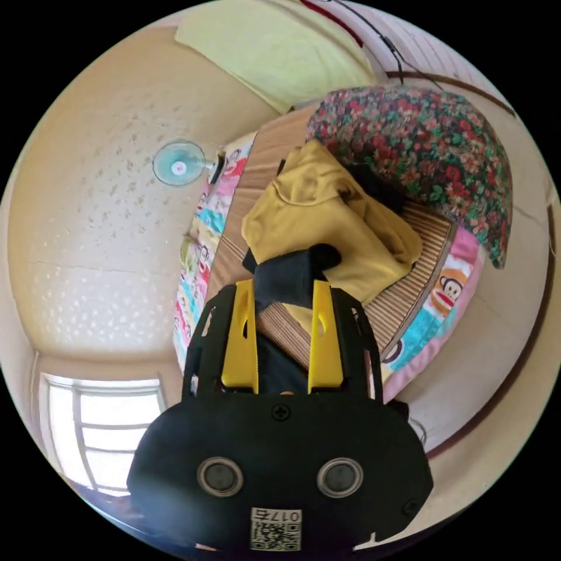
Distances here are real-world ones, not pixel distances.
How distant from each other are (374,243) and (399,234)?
4.9 cm

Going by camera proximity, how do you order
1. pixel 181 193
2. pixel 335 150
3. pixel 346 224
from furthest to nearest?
pixel 181 193
pixel 335 150
pixel 346 224

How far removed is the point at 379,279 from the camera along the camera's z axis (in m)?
0.160

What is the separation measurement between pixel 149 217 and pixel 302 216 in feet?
3.997

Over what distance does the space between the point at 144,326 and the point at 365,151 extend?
74.44 inches

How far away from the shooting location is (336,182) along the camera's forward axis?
16.4 centimetres

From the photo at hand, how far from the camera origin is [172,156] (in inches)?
23.58

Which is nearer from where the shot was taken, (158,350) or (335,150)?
(335,150)

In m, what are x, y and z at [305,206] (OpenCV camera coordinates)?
(0.034, -0.106, 0.199)

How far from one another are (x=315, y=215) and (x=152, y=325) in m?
1.752

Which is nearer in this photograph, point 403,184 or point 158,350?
point 403,184

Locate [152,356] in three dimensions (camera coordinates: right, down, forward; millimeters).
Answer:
(-1454, 785, 1433)

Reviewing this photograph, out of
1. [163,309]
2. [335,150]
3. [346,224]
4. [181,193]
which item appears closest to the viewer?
[346,224]

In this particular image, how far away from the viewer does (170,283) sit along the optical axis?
1218mm

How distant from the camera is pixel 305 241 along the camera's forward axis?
208 mm

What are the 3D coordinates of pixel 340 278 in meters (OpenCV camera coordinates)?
(0.073, -0.011, 0.190)

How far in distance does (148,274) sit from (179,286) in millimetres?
278

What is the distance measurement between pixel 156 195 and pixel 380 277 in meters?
1.308

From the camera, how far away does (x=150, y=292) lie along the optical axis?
114.2 cm

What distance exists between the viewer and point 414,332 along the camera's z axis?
0.642 feet

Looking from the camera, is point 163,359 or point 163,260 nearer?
point 163,260

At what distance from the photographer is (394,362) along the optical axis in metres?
0.209

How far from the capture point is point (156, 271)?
1.093 metres
